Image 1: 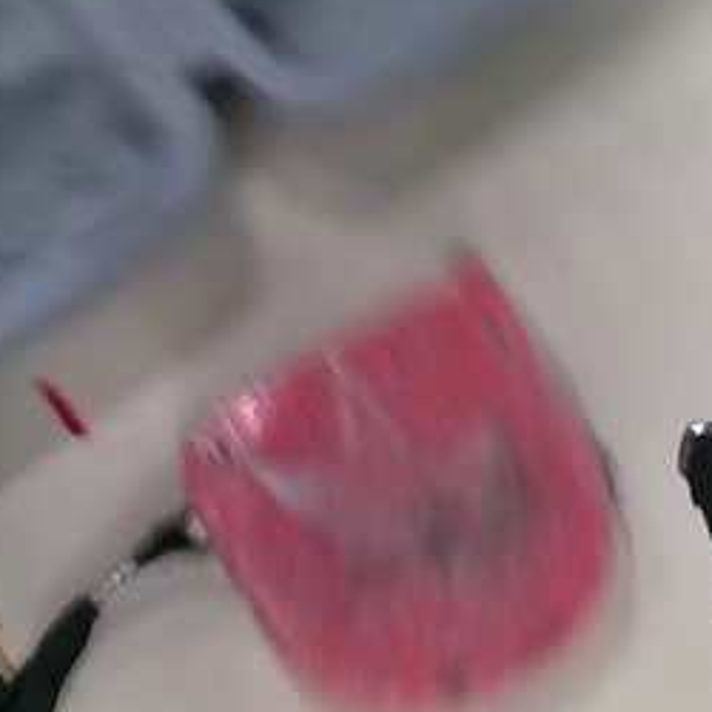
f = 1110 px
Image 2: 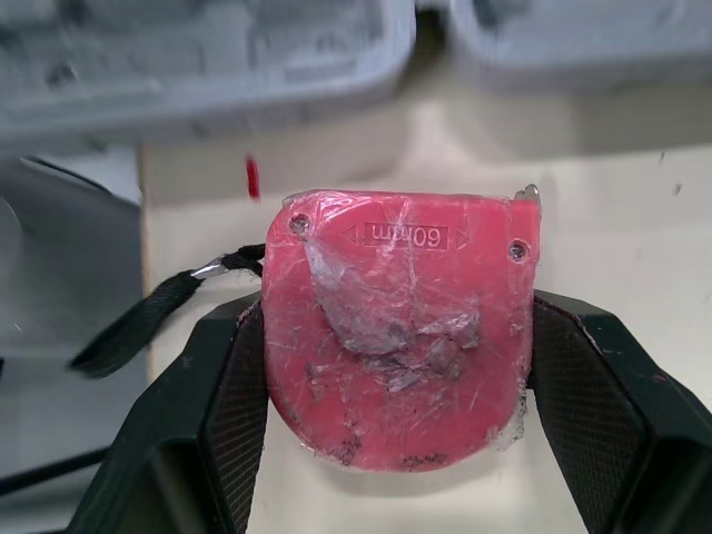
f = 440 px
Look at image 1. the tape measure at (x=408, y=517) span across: 2.3 inches
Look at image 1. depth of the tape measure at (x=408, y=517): 6.4 inches
